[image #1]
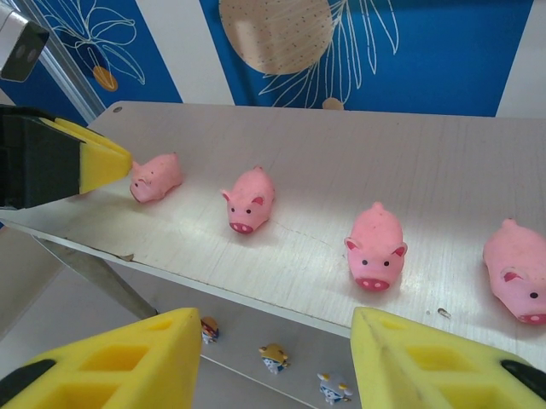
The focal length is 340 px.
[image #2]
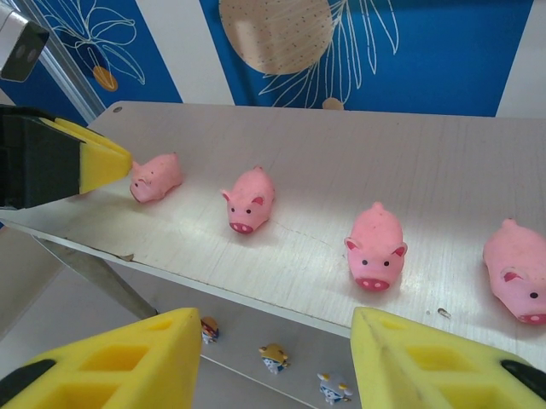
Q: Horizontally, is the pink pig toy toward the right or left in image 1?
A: right
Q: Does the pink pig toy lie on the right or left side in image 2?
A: right
